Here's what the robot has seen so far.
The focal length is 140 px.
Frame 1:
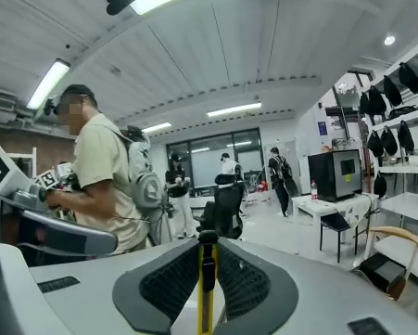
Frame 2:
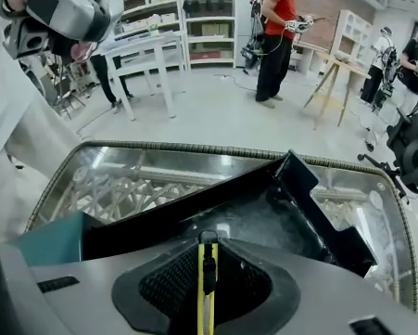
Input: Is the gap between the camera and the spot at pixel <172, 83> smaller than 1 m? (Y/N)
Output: N.
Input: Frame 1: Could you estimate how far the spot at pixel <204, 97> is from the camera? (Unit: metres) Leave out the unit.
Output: 2.71
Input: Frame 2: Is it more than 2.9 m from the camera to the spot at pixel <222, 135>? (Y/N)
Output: N.
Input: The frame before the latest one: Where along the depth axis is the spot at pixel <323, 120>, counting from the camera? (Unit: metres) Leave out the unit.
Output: 3.65
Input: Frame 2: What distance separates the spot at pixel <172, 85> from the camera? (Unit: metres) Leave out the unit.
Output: 2.02
